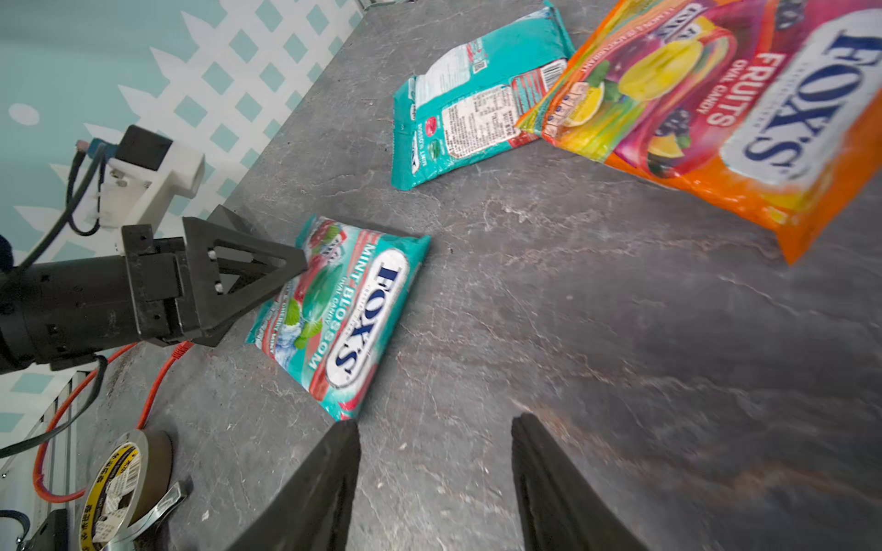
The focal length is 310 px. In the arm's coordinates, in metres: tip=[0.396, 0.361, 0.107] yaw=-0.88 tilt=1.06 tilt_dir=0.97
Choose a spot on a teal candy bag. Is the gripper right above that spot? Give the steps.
Teal candy bag: at (326, 326)
Spot straight below the gripper: (510, 453)
Gap right in the image ≈ -0.131 m
Gap up in the image ≈ 0.081 m
Image right, in the arm's axes = (cos(yaw), sin(yaw)) = (cos(-0.88), sin(-0.88)) = (0.637, -0.771)
Image up, in the arm's axes = (-sin(yaw), cos(yaw)) = (0.771, 0.637)
Move = gap right × image right + gap up × image up = -0.131 × (0.637, -0.771) + 0.081 × (0.771, 0.637) = (-0.021, 0.153) m
Target = tip + move = (0.396, 0.361) + (-0.021, 0.153) = (0.375, 0.514) m
Length of the move = √((-0.021)² + 0.153²) = 0.154 m
Lined up (within 0.02 m)? 0.154 ≥ 0.02, so no
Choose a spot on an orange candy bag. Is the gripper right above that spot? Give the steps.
Orange candy bag: at (724, 98)
Spot straight below the gripper: (510, 453)
Gap right in the image ≈ 0.144 m
Gap up in the image ≈ 0.159 m
Image right, in the arm's axes = (cos(yaw), sin(yaw)) = (cos(-0.88), sin(-0.88)) = (0.637, -0.771)
Image up, in the arm's axes = (-sin(yaw), cos(yaw)) = (0.771, 0.637)
Move = gap right × image right + gap up × image up = 0.144 × (0.637, -0.771) + 0.159 × (0.771, 0.637) = (0.214, -0.010) m
Target = tip + move = (0.396, 0.361) + (0.214, -0.010) = (0.610, 0.351) m
Length of the move = √(0.214² + (-0.010)²) = 0.214 m
Lined up (within 0.02 m)? 0.214 ≥ 0.02, so no
